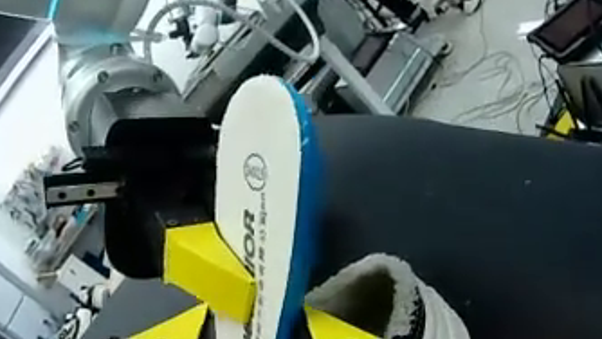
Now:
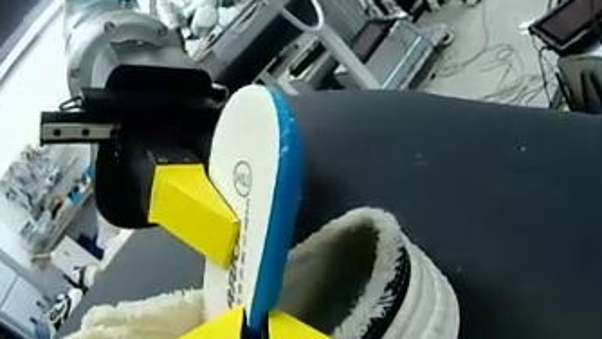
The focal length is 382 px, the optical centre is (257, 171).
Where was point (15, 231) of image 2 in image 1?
[20, 250]
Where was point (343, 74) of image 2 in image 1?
[344, 88]
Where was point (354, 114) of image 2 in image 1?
[360, 143]
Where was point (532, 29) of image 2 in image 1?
[530, 37]
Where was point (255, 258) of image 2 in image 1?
moved
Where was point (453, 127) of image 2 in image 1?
[460, 157]
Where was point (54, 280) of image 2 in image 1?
[61, 299]
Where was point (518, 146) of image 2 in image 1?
[523, 179]
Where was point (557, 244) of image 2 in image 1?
[560, 276]
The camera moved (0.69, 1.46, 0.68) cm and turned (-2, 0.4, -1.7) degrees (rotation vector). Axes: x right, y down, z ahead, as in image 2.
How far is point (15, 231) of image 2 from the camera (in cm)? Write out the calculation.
Same point in image 1: (20, 250)
Lens distortion: too large to triangulate
Depth: about 398.0 cm
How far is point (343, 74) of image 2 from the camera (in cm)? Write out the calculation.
Same point in image 1: (344, 88)
Lens distortion: small
Without the rotation = (344, 88) rotated by (2, -0.4, 1.7) degrees = (345, 77)
Parallax in y = 77 - 74 = 3 px, too small to triangulate
Depth: about 167.6 cm
